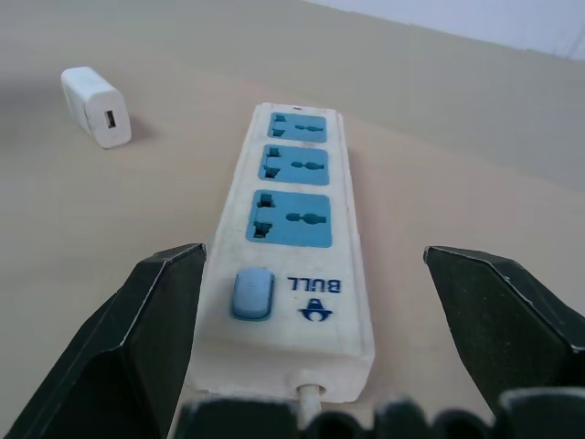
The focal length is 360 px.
The width of the blue-grey switch is 1.2 cm.
The blue-grey switch lies at roughly 11.2 cm from the camera.
